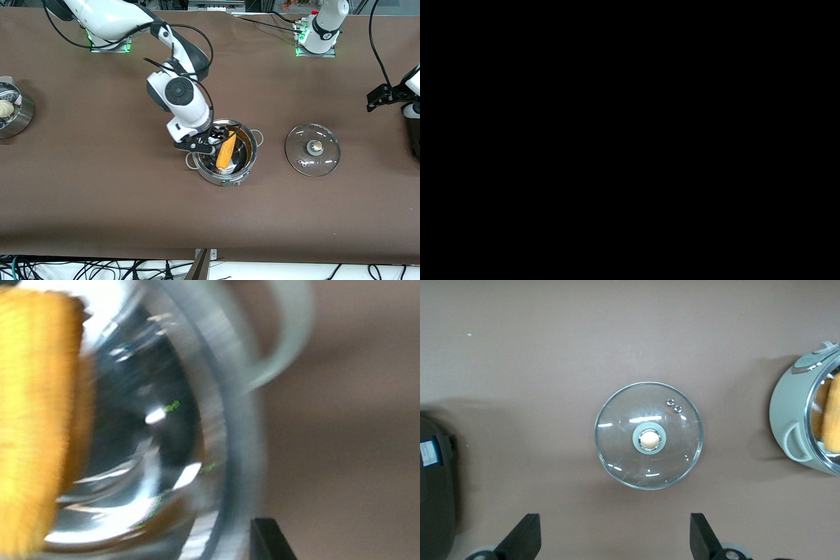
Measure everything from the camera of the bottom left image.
1. What's the lateral misalignment of the corn located at (29, 415) relative to the jaws? I need it in centimetres. Answer in a sentence.
The left/right gap between the gripper fingers and the corn located at (29, 415) measures 4.5 cm left.
2. For pointing straight at the pot located at (223, 428), is the needed shift up or down in the camera frame? Answer in a sentence.
As shown by the wrist cam, the gripper reaches the pot located at (223, 428) in aim by moving up.
3. Question for the scene: gripper goes 12 cm ahead in its facing direction — is the pot located at (223, 428) still beyond it?
Nope.
4. To center the gripper on the pot located at (223, 428), go left or right? Answer in a sentence.
The pot located at (223, 428) is positioned to the gripper's right.
5. If we only count the gripper's forward direction, how far is the corn located at (29, 415) from the fingertips? I need it in centimetres. Answer in a sentence.
In the pointing direction, the distance still to close between the jaws and the corn located at (29, 415) is 7.7 cm.
